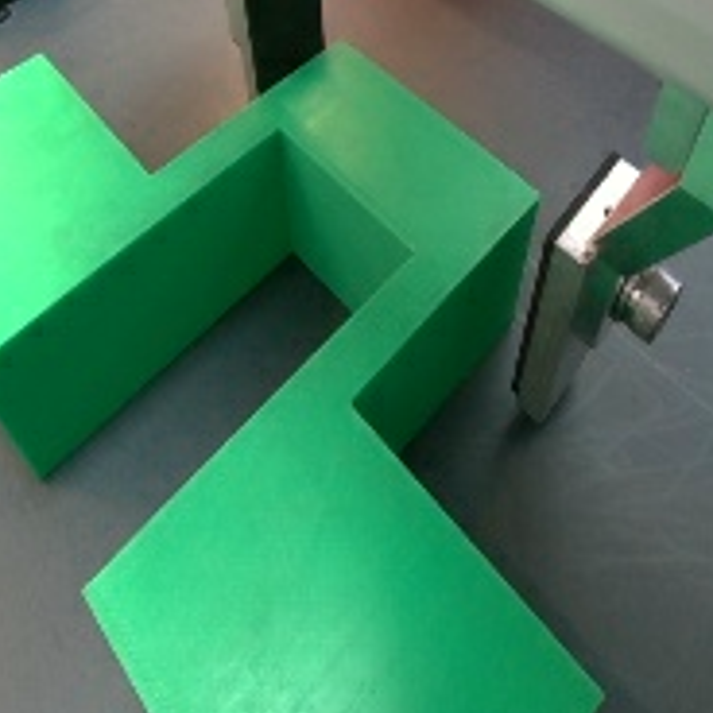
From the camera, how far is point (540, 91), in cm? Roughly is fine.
approximately 19 cm
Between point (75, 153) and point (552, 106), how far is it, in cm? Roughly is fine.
approximately 13 cm
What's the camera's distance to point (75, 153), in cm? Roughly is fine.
approximately 13 cm
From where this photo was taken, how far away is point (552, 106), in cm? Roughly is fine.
approximately 18 cm
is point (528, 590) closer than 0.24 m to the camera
yes
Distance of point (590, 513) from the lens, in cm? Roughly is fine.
approximately 12 cm
